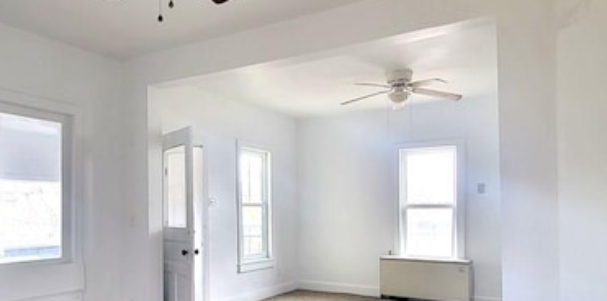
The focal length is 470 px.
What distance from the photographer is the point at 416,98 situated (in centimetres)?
601

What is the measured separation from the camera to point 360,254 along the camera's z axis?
21.7 ft

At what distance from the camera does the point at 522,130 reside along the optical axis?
2.69 m

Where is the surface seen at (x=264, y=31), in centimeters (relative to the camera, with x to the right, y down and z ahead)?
(-30, -90, 373)

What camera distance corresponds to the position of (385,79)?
4961 mm

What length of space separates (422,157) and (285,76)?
97.7 inches

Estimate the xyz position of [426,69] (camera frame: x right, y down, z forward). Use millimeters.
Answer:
(1179, -769, 4647)

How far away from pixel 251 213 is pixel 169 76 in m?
2.63

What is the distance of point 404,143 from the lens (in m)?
6.41

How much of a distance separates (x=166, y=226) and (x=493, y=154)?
3.92 metres

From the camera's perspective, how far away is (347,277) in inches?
263

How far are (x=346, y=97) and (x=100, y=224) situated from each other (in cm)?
312

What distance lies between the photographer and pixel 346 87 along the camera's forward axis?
5.35 metres

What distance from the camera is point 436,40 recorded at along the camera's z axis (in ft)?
12.6

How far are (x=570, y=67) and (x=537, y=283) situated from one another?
1.16 meters

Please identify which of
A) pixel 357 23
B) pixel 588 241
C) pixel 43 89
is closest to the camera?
pixel 588 241

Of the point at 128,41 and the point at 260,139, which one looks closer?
the point at 128,41

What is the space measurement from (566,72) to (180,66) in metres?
3.01

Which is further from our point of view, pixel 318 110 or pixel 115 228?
pixel 318 110

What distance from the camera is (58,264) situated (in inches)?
153

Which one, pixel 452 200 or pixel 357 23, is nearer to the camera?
pixel 357 23

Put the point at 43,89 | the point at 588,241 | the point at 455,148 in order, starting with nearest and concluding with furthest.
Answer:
1. the point at 588,241
2. the point at 43,89
3. the point at 455,148

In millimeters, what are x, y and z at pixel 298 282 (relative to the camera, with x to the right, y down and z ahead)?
(-77, 1990, 6985)
